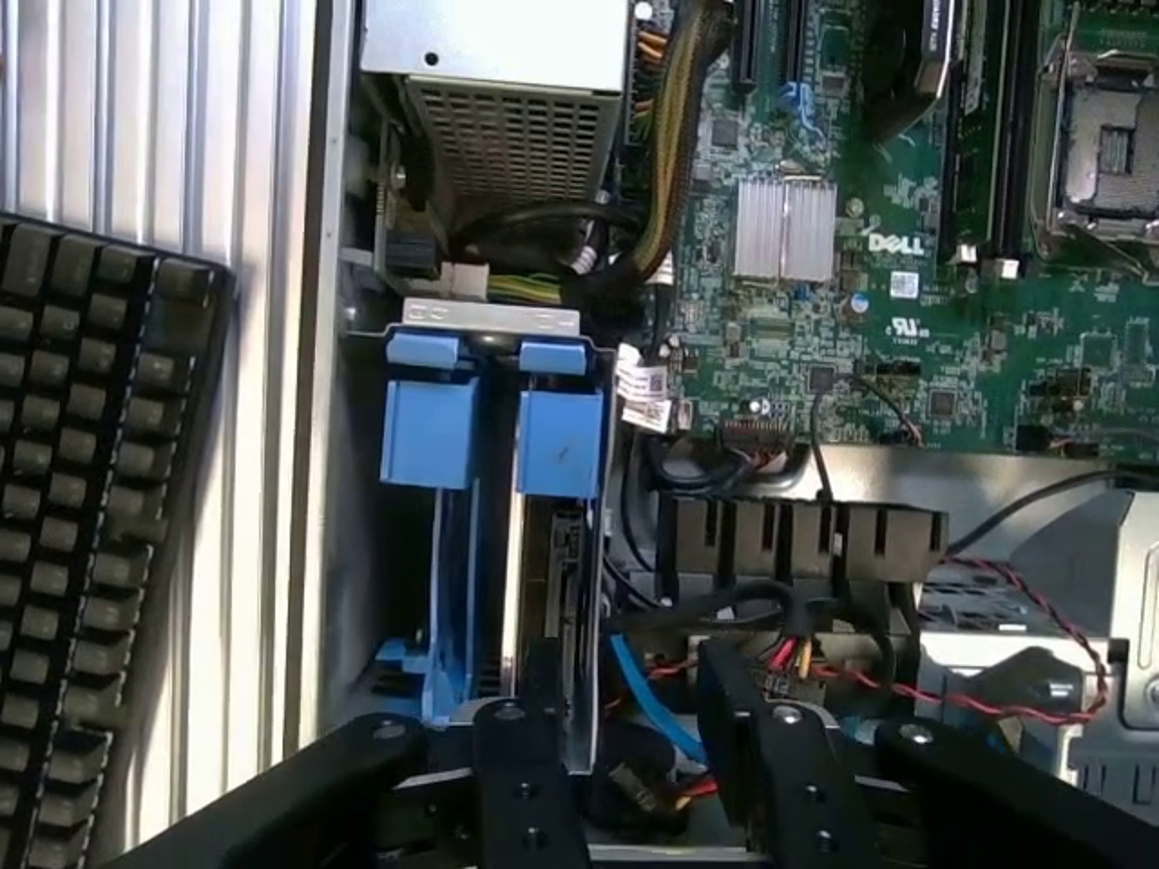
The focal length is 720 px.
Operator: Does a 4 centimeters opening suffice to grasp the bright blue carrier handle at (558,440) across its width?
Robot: yes
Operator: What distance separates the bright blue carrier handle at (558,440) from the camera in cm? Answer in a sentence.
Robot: That's 18.2 centimeters.
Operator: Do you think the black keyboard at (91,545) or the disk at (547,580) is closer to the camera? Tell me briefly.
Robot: The disk, I think.
